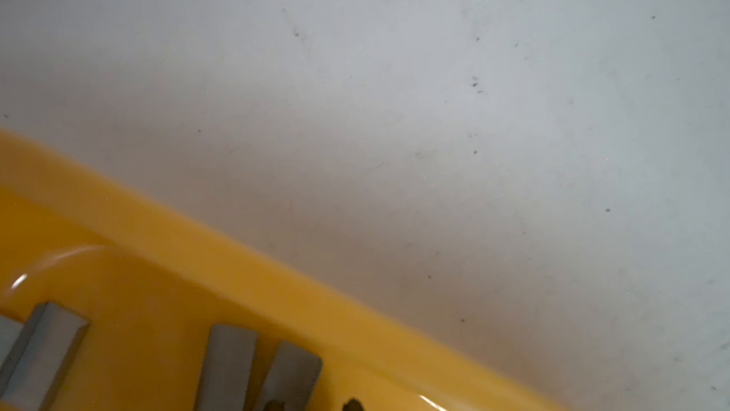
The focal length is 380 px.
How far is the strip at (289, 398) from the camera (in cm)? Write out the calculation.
Actual size: about 1.3 cm
Edges: (261, 387), (307, 406)
Size in pixels = sqrt((307 - 261)^2 + (406 - 387)^2) = 50 px
Distance from the camera = focal length * actual size / size in pixels = 380 * 1.3 / 50 = 9.9 cm
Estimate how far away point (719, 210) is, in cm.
11.7
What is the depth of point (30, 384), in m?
0.10
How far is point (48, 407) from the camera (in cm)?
9.8
